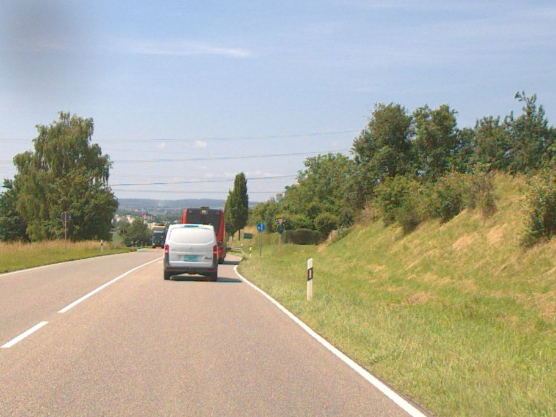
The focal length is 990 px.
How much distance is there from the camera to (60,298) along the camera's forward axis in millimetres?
22491

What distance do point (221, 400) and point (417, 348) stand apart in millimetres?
3705

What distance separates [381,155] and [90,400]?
2850 inches

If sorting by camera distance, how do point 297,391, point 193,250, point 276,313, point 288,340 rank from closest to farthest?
point 297,391
point 288,340
point 276,313
point 193,250

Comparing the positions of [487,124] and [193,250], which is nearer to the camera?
[193,250]

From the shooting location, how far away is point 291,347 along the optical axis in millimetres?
13695

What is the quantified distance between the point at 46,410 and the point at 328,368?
4078 millimetres

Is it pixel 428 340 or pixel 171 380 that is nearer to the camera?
pixel 171 380

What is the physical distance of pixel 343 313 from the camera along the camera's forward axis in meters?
17.6

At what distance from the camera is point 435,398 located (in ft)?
29.6

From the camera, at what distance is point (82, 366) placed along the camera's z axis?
11.0m

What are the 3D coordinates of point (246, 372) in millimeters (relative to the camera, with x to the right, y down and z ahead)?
(-346, 1738, 10968)

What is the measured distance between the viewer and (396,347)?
12084 millimetres

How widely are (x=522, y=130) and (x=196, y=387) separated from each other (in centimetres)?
7317

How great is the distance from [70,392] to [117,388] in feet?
1.48

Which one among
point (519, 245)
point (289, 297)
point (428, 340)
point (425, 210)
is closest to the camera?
point (428, 340)

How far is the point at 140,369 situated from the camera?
1098 centimetres

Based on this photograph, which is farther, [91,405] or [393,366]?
[393,366]

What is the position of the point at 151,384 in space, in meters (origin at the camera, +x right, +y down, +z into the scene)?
(-1.30, 1.72, 10.00)

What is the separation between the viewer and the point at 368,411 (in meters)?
8.63

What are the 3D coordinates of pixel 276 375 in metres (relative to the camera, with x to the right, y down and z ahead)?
(-0.02, 1.74, 10.76)

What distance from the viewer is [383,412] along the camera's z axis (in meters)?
8.72

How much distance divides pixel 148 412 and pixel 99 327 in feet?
24.9
